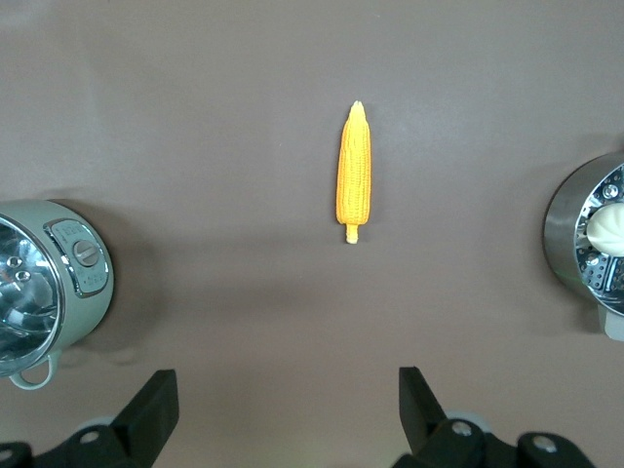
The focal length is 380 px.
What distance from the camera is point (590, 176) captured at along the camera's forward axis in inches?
20.64

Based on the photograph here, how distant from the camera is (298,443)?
657 mm

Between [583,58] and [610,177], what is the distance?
7.00 inches

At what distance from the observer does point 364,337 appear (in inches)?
24.36

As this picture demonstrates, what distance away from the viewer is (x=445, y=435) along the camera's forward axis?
0.335 feet

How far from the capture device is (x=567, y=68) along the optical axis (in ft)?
1.763

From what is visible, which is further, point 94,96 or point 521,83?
point 94,96

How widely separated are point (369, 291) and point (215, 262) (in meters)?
0.252

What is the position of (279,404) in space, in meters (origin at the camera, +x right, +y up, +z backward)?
(-0.060, -0.290, -0.647)

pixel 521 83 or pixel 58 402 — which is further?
pixel 58 402

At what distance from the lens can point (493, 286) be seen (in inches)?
23.36

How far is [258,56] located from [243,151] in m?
0.143

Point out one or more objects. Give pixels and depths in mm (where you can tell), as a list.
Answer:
- corn [353,175]: 544 mm
- pot [49,283]

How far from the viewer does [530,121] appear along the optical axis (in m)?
0.552

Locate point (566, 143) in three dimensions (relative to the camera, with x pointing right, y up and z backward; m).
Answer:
(0.374, 0.136, -0.554)

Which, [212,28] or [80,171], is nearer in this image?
[212,28]

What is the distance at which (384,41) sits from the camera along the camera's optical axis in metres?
0.548

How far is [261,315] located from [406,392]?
1.657ft
